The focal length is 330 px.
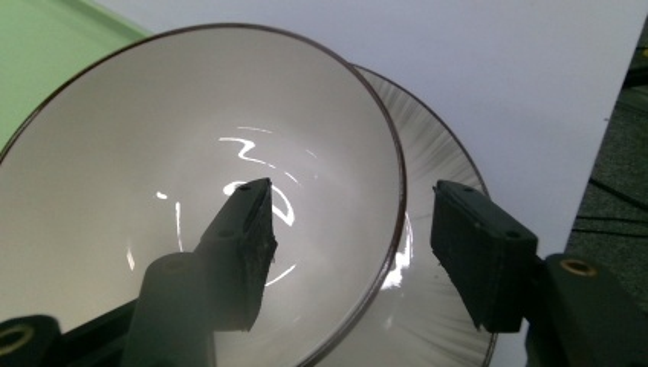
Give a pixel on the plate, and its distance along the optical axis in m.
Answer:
(433, 156), 0.151 m

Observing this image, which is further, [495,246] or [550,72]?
[550,72]

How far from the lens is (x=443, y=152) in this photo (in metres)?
0.149

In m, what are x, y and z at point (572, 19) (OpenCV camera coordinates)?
(0.158, -0.104, 0.210)

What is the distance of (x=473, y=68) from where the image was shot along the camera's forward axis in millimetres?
196

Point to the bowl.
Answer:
(153, 153)

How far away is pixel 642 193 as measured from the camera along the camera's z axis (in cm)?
84.4

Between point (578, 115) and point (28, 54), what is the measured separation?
1.095ft

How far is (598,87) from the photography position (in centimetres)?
18.7

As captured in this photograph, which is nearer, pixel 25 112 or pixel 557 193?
pixel 557 193

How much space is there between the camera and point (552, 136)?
0.177 metres

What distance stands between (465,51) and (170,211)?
7.46 inches

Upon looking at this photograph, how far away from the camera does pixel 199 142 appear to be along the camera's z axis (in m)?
0.155

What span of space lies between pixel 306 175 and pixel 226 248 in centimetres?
8.2

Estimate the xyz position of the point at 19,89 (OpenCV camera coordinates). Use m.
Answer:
(-0.184, -0.057, 0.199)

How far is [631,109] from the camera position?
3.074 ft

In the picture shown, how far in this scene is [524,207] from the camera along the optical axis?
163 mm

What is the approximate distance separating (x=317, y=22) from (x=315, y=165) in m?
0.123

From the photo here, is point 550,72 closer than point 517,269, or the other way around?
point 517,269
